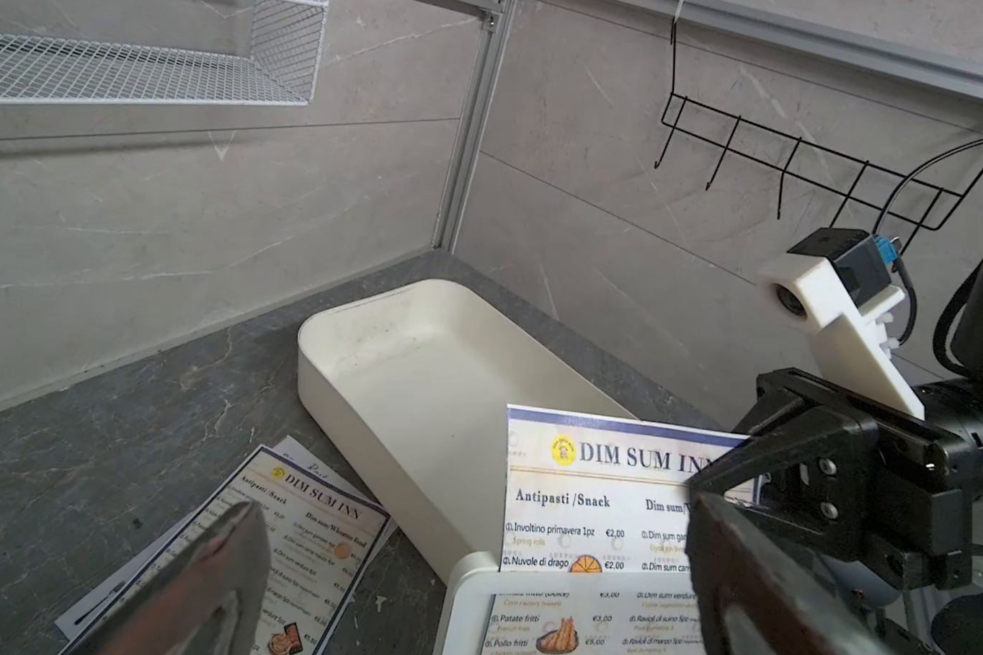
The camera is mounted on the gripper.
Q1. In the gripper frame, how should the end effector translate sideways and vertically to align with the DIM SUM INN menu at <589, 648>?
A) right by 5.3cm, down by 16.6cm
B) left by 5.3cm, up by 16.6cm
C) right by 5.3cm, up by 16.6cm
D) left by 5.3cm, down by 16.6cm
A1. A) right by 5.3cm, down by 16.6cm

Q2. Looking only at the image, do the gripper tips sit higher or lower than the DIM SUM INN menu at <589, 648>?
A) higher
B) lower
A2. A) higher

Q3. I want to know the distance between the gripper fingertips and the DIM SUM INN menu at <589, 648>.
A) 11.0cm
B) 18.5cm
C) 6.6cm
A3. B) 18.5cm

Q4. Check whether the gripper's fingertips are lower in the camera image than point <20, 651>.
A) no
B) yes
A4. A) no

